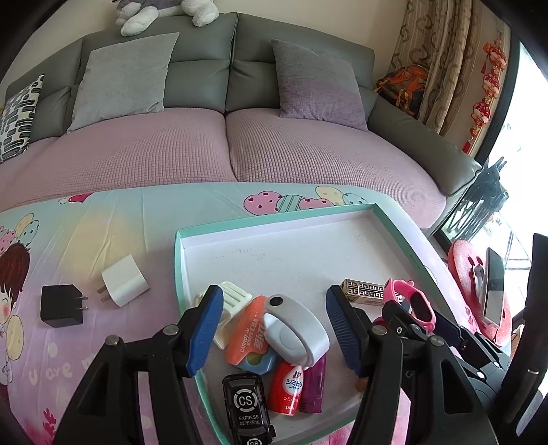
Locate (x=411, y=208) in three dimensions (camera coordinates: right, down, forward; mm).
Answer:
(433, -84, 551)

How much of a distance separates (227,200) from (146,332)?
0.208m

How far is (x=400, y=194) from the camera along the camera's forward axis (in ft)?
1.692

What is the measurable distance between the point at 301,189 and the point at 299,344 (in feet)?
0.862

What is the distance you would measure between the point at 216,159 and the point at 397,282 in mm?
400

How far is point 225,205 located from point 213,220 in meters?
0.035

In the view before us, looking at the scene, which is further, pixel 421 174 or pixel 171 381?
pixel 421 174

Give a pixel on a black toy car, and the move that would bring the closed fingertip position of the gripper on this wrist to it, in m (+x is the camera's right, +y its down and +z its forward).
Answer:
[247,407], offset (-0.019, 0.090, -0.015)

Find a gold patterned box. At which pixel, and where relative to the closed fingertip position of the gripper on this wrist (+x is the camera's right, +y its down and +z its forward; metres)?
[364,291], offset (0.102, 0.027, 0.081)

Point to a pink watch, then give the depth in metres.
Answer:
[415, 302], 0.162 metres

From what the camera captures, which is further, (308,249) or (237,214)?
(237,214)

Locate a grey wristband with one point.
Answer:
[298, 328]

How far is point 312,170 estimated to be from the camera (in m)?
0.439

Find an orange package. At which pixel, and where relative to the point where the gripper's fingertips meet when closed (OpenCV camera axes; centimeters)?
(247, 332), offset (-2.1, 4.4, 2.7)

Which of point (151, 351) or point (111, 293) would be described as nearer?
point (151, 351)

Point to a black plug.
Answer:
[61, 306]

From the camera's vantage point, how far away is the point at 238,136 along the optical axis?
1.763 ft

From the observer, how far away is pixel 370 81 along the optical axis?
84.9cm

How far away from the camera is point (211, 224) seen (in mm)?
221

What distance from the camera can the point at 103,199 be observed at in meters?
0.254

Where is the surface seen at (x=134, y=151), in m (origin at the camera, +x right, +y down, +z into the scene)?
(-0.305, -0.186, 0.364)

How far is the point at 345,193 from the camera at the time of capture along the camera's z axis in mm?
370

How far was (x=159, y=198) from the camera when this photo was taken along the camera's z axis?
0.277 meters
